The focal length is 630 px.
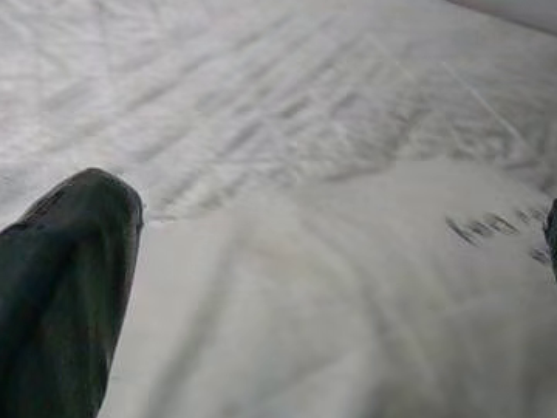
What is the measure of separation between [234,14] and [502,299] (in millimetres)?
830

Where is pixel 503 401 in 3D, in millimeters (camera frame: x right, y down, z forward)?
(135, 115, 377)

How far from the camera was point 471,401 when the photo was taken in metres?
0.367

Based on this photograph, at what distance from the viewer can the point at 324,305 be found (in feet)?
1.287

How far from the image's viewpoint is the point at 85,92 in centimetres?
84.6

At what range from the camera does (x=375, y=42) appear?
3.652 feet

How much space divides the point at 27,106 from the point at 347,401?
24.61 inches

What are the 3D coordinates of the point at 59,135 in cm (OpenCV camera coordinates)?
(-26.5, -8.9, 76.6)

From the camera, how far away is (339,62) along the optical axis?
1027mm

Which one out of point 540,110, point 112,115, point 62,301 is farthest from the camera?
point 540,110

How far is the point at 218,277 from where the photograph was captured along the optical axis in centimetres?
40.9

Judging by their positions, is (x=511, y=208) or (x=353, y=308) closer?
(x=353, y=308)

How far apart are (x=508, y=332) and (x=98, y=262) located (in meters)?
0.374

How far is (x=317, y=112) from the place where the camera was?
2.943 feet

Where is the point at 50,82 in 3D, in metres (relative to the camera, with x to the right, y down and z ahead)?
(-0.307, -0.170, 0.850)

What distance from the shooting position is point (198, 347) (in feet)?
1.184

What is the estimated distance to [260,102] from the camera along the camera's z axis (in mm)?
895

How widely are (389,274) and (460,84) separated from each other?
2.306 ft

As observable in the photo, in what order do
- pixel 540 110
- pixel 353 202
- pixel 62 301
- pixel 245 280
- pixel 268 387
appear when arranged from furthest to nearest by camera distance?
pixel 540 110 > pixel 353 202 > pixel 245 280 > pixel 268 387 > pixel 62 301

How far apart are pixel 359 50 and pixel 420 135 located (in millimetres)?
256

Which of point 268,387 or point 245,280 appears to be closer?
point 268,387
